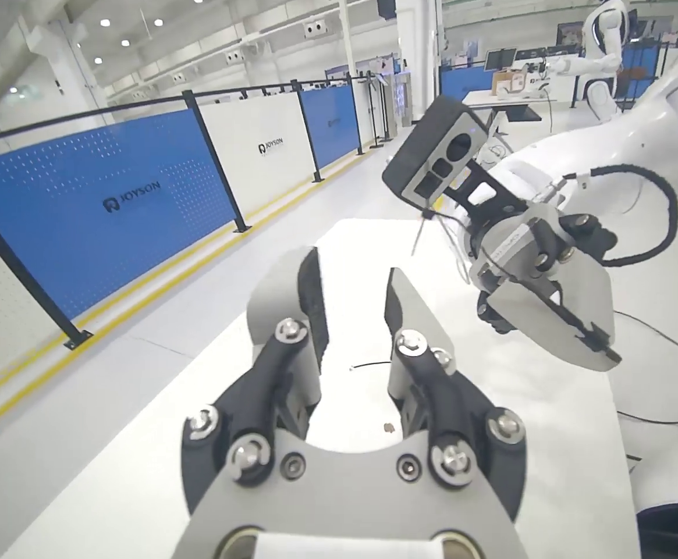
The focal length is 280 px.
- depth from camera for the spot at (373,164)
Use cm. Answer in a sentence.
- Looking through the camera, the spot at (373,164) is about 377 cm away.
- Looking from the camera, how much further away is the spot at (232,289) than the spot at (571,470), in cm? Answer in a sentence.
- With the spot at (571,470) set to zero depth, the spot at (232,289) sits at 156 cm.
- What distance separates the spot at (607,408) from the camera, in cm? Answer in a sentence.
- The z-distance from the camera to the spot at (607,408) is 29 cm.
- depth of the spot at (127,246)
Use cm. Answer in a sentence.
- Measured from the camera, the spot at (127,246) is 186 cm away.
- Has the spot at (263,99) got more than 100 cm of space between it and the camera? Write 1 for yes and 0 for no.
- 1
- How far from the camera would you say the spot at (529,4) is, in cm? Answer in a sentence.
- By my estimate, the spot at (529,4) is 431 cm from the camera.
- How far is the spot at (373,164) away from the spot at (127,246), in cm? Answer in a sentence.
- The distance from the spot at (373,164) to the spot at (127,246) is 303 cm.
